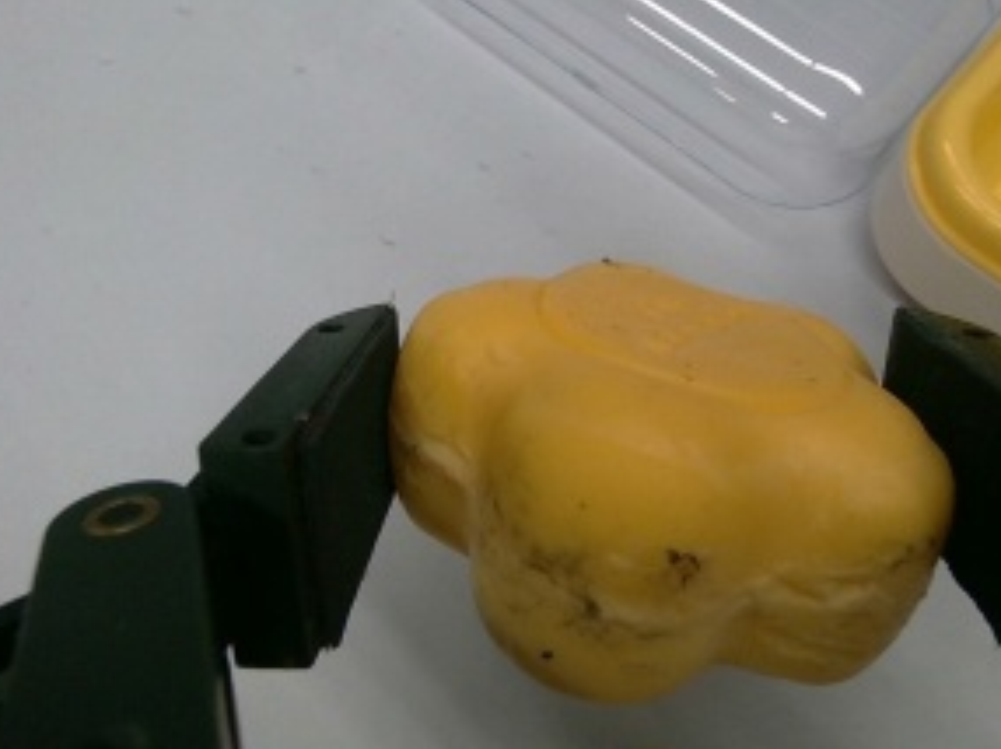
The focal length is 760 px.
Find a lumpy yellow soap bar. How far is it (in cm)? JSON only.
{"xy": [673, 470], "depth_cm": 6.8}
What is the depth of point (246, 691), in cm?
13.0
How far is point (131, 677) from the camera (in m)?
0.05
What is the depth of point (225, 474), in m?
0.07
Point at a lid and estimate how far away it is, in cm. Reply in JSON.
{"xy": [764, 29], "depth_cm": 18.7}
